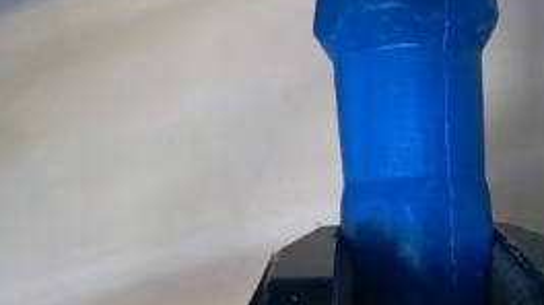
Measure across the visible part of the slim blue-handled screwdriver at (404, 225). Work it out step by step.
Physical size ≈ 1.7 cm
Opposite edges: (340, 226), (490, 224)
Size in pixels = √((490 - 340)² + (226 - 224)²) = 150 px
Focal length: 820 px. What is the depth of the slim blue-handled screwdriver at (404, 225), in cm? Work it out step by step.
Depth = focal length · physical size / size in pixels = 820 · 1.7 / 150 = 9.3 cm
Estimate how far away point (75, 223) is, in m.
0.211
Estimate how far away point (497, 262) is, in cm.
9.0
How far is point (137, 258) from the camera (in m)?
0.197
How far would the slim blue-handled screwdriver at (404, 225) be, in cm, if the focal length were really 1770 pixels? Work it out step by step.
Depth = focal length · physical size / size in pixels = 1770 · 1.7 / 150 = 20.1 cm
